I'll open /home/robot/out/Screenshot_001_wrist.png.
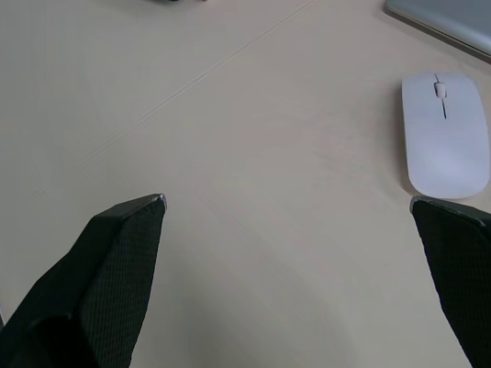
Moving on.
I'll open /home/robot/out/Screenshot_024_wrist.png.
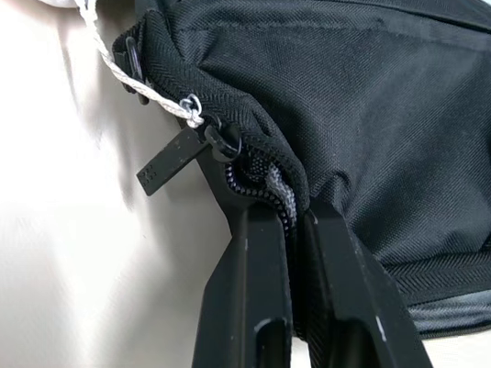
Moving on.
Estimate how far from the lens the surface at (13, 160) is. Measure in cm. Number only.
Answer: 10.2
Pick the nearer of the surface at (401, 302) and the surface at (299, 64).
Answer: surface at (401, 302)
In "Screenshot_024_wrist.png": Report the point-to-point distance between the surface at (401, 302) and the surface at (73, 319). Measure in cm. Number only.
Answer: 8.0
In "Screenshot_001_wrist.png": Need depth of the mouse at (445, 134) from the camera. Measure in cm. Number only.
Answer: 26.4
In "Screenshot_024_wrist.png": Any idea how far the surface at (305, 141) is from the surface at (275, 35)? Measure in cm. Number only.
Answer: 3.9
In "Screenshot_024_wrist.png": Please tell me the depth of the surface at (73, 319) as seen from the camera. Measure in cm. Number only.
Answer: 9.5
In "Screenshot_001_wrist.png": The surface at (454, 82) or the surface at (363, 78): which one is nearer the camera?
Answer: surface at (454, 82)
